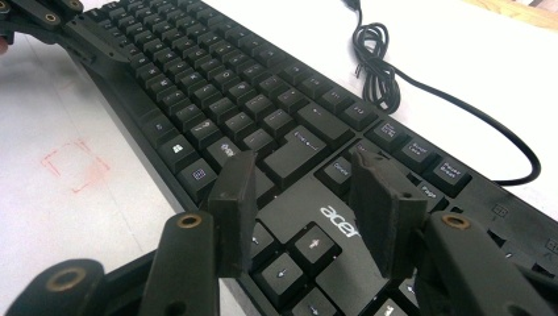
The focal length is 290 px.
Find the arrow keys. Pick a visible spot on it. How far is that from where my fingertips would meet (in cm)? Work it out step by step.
Where the fingertips would meet: pixel (301, 174), depth ≈ 11.2 cm
Arrow keys: pixel (290, 260), depth ≈ 12.4 cm
Ahead = object depth - fingertip depth = 12.4 - 11.2 = 1.2 cm
Right of the fingertips ≈ -0.4 cm
Down from the fingertips ≈ 3.8 cm
Total distance = √(ahead² + right² + down²) = √(1.2² + (-0.4)² + 3.8²) = 4.0 cm
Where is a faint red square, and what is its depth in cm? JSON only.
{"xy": [75, 163], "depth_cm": 18.5}
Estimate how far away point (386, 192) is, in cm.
7.5
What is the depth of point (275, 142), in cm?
16.5
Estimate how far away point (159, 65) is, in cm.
21.9
